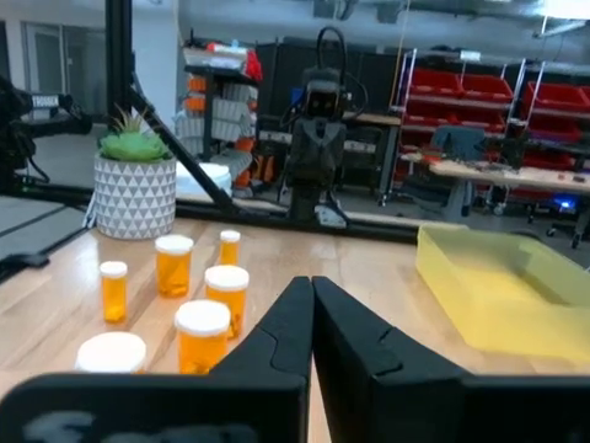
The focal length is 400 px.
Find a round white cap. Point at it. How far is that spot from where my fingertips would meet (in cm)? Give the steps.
Where the fingertips would meet: at (308, 291), depth ~ 10.9 cm
Round white cap: at (111, 355), depth ~ 27.1 cm
Forward = object depth - fingertip depth = 27.1 - 10.9 = 16.2 cm
Right of the fingertips ~ -11.9 cm
Down from the fingertips ~ 7.2 cm
Distance = sqrt(forward**2 + right**2 + down**2) = sqrt(16.2**2 + (-11.9)**2 + 7.2**2) = 21.4 cm
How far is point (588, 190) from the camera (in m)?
2.280
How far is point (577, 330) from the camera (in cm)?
41.2
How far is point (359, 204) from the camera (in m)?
3.919
